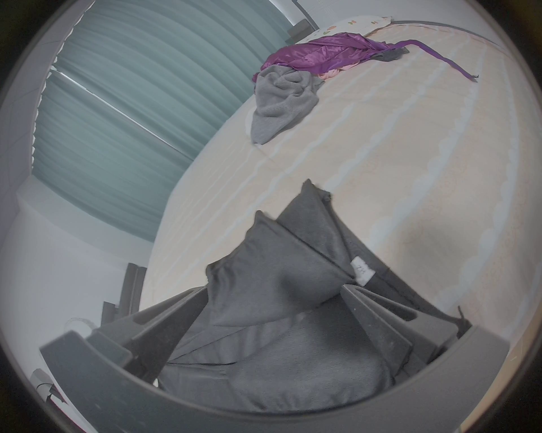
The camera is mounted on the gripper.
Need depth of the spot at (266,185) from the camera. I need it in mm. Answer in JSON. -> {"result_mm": 239}
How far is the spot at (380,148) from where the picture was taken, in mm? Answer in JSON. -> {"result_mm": 132}
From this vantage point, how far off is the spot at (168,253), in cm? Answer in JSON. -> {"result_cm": 45.3}
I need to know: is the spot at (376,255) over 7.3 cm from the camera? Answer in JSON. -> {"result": true}
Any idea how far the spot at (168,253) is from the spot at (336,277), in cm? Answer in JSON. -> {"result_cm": 54.9}
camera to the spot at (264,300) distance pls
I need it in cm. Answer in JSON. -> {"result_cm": 14.5}
